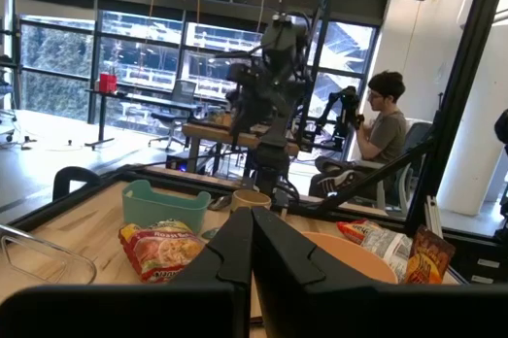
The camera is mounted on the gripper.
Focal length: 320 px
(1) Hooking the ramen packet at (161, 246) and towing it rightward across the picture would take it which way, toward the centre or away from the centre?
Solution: toward the centre
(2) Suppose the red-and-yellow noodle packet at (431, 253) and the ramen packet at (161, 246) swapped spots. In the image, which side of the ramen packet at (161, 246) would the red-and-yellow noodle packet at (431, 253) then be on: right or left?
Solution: left
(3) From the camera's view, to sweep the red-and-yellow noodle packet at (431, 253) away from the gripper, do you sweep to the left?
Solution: no
